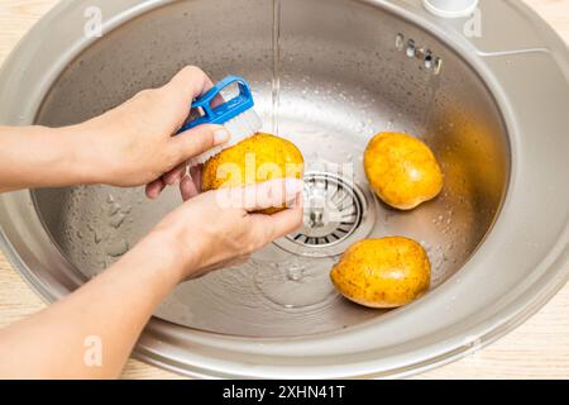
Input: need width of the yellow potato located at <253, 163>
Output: Maybe 0.064 m.
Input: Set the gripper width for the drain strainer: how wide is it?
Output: 0.094 m or so.
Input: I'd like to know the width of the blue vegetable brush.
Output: Looks like 0.054 m.
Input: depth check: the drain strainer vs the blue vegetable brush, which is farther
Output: Looks like the drain strainer.
